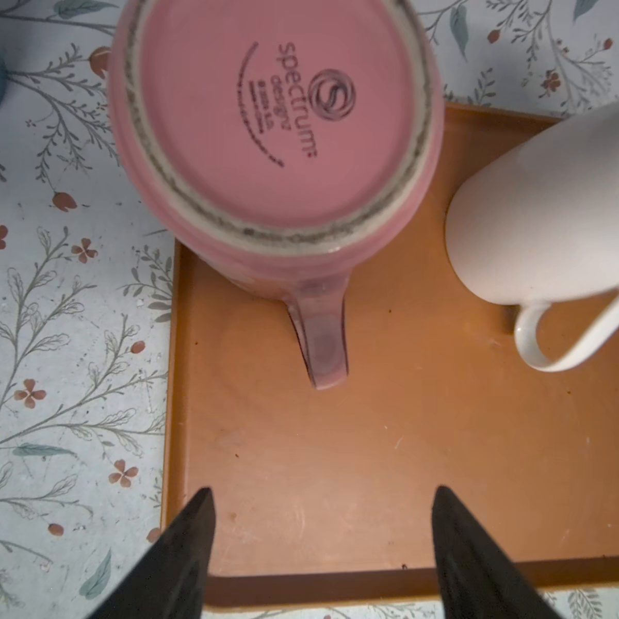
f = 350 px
For the fingers to line up with the orange tray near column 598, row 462, the hand should shift 181 mm to the right.
The z-distance from the camera to the orange tray is 226 mm.
